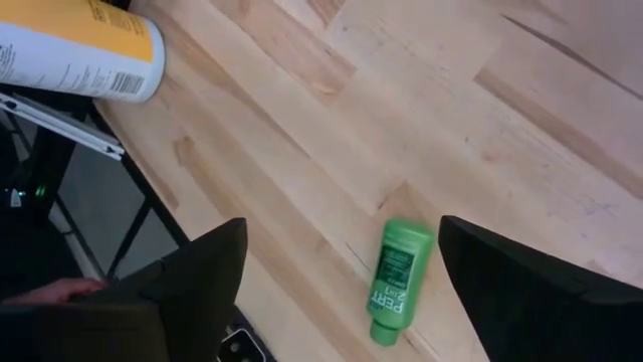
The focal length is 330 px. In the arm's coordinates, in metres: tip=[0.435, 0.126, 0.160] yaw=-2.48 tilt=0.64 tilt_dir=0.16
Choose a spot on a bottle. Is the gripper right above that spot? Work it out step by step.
Bottle: at (395, 279)
Spot straight below the gripper: (451, 192)
Offset right in the image ≈ -0.032 m
Offset up in the image ≈ -0.065 m
Image right, in the arm's axes = (cos(yaw), sin(yaw)) = (cos(-2.48), sin(-2.48)) = (-0.789, -0.614)
Image up, in the arm's axes = (-sin(yaw), cos(yaw)) = (0.614, -0.789)
Move = offset right × image right + offset up × image up = -0.032 × (-0.789, -0.614) + (-0.065) × (0.614, -0.789) = (-0.015, 0.071) m
Goal = tip + move = (0.435, 0.126) + (-0.015, 0.071) = (0.420, 0.197) m
Distance to move = √((-0.015)² + 0.071²) = 0.073 m
Lined up (within 0.02 m)? 0.073 ≥ 0.02, so no
